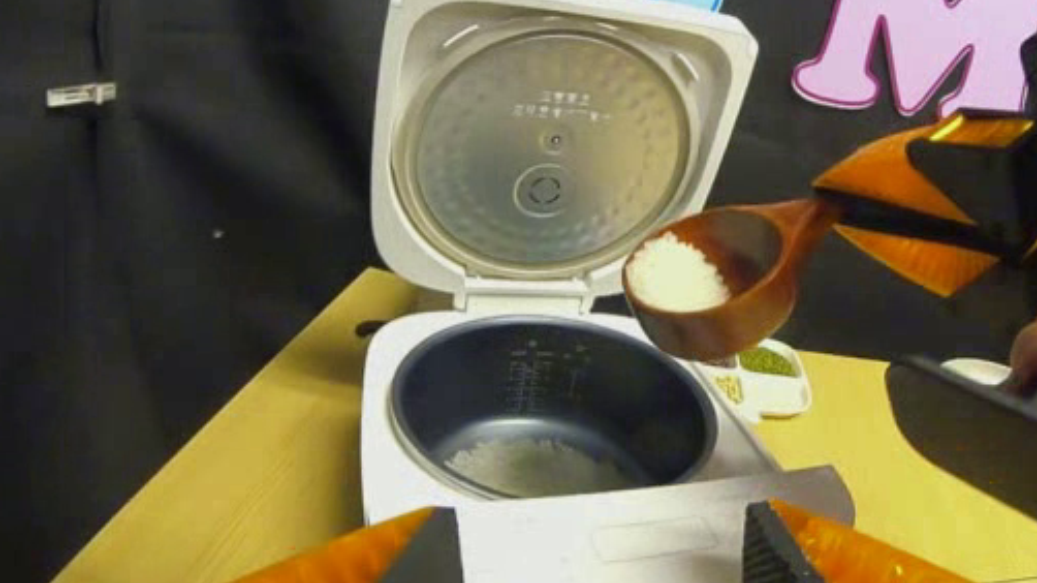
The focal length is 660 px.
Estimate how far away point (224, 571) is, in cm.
32.3
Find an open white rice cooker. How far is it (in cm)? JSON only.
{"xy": [564, 449], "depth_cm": 50.6}
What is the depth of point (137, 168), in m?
0.746
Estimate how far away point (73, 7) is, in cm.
59.9
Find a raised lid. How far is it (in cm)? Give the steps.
Location: (550, 141)
Edge pixels: (376, 124), (716, 170)
Size in the image = sqrt((716 - 376)^2 + (170 - 124)^2) = 343 px
Actual size: about 24.1 cm
Distance from the camera = focal length * actual size / size in the image = 660 * 24.1 / 343 = 46.4 cm
